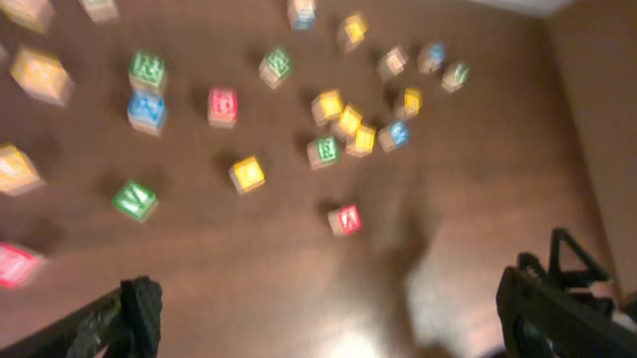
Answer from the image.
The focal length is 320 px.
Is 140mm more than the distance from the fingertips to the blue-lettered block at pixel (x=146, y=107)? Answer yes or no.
No
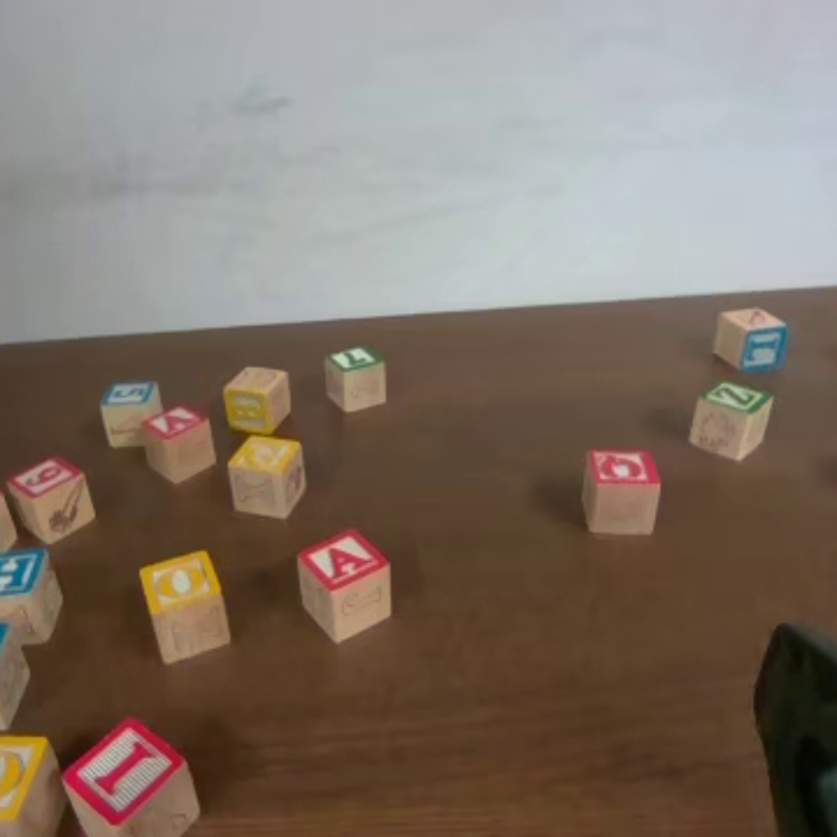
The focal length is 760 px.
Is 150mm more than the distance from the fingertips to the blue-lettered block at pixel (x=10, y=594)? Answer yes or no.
No
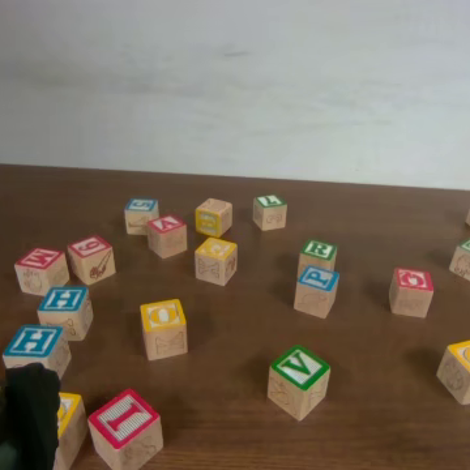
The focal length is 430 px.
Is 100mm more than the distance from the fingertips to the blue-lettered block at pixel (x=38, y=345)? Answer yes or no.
No
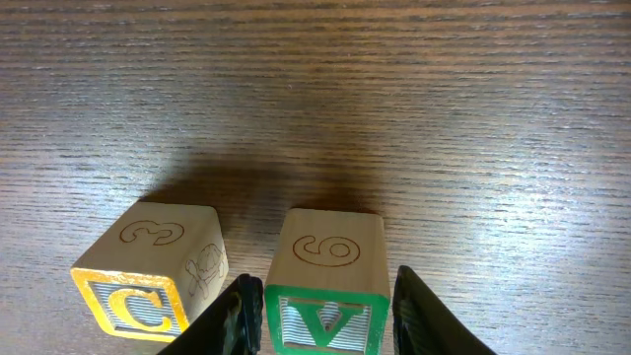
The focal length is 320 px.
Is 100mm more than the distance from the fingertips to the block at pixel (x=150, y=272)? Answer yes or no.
Yes
